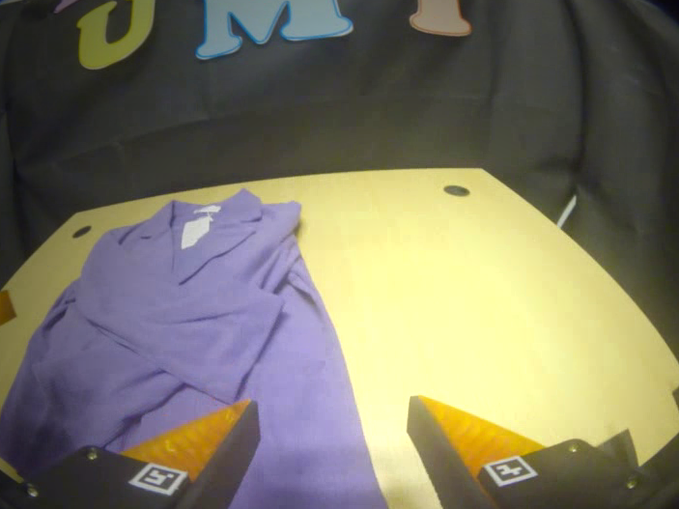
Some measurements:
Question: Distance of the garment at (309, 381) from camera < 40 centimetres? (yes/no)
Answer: Yes.

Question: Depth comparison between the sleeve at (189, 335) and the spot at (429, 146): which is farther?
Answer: The spot at (429, 146).

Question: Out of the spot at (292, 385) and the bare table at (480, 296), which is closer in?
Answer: The spot at (292, 385).

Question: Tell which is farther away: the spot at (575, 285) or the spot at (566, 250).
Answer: The spot at (566, 250).

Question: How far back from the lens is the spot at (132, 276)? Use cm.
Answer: ~37.9 centimetres.

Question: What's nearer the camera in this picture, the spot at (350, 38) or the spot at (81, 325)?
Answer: The spot at (81, 325).

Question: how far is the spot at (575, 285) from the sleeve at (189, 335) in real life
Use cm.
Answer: ~45.3 centimetres.

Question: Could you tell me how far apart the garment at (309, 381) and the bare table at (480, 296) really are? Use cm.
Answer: ~21.3 centimetres.

